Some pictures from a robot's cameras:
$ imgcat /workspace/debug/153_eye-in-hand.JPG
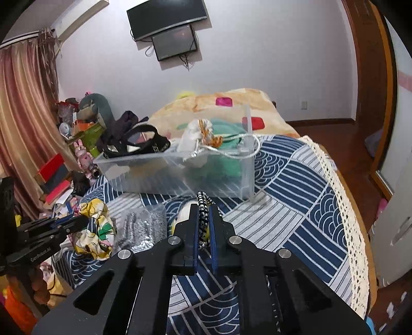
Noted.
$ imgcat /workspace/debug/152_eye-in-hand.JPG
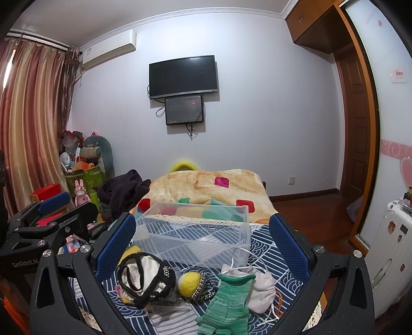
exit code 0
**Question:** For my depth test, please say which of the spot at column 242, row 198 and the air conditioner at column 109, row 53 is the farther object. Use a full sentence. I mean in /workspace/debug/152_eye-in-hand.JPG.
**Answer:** Of the spot at column 242, row 198 and the air conditioner at column 109, row 53, the one with the larger depth is the air conditioner at column 109, row 53.

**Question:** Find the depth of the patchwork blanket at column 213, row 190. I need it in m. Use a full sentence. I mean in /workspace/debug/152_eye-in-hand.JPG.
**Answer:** From where the picture was taken, the patchwork blanket at column 213, row 190 is about 0.804m away.

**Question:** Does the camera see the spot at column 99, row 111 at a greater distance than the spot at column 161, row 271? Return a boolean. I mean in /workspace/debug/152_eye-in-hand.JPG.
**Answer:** True

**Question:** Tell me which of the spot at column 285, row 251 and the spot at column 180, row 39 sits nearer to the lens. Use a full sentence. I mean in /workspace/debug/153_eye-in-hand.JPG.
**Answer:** Checking the spot at column 285, row 251 against the spot at column 180, row 39, the one with less depth is the spot at column 285, row 251.

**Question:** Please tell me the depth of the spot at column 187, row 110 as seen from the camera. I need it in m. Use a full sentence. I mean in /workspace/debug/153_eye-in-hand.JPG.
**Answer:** The camera is separated from the spot at column 187, row 110 by 0.761m.

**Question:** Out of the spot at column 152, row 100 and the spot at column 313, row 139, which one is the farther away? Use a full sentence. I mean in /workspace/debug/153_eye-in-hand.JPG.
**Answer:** Between the spot at column 152, row 100 and the spot at column 313, row 139, the object deeper in the scene is the spot at column 152, row 100.

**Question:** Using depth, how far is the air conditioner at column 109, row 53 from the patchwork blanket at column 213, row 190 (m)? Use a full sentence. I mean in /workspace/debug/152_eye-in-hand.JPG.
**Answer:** The 3D distance between the air conditioner at column 109, row 53 and the patchwork blanket at column 213, row 190 comes to 2.093m.

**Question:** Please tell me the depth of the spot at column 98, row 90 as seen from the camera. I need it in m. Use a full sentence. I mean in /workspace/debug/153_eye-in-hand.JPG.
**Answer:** Looking through the camera, the spot at column 98, row 90 is about 1.436m away.

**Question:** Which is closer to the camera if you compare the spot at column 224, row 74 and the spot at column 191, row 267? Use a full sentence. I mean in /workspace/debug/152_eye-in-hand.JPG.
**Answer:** Depth-wise, of the spot at column 224, row 74 and the spot at column 191, row 267, the nearer is the spot at column 191, row 267.

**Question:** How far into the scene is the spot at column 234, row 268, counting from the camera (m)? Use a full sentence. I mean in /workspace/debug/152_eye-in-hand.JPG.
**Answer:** Along the camera's viewing axis, the spot at column 234, row 268 is 0.269m out.

